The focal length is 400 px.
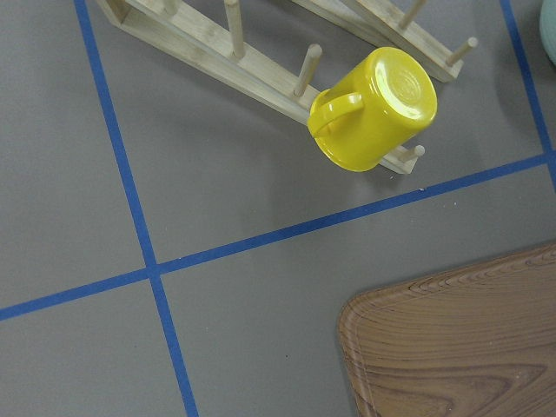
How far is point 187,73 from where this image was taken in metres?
0.380

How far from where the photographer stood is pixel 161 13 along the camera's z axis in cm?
29.7

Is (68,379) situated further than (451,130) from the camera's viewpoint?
No

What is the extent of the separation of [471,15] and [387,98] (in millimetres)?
211

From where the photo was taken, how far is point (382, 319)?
371 millimetres

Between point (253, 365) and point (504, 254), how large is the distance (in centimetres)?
26.3

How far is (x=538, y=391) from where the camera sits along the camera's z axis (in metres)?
0.378

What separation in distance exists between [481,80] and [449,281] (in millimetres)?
202

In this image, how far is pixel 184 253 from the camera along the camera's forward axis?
0.374 meters

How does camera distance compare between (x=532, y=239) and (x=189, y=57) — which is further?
(x=532, y=239)

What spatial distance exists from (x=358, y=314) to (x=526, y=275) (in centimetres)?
16.5

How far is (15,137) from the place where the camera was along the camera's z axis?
1.203 ft

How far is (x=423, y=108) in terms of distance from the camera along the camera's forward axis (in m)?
0.285

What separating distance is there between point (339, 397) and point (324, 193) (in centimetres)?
19.2

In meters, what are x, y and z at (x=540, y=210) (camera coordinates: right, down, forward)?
(0.260, 0.000, 0.398)

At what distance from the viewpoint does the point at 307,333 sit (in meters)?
0.378

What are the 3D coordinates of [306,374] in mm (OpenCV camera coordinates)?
(26, 154, 376)

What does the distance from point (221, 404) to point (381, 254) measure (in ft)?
0.668

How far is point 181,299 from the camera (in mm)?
372

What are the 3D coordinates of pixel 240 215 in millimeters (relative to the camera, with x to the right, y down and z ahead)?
(-36, 5, 378)

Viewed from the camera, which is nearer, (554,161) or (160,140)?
(160,140)
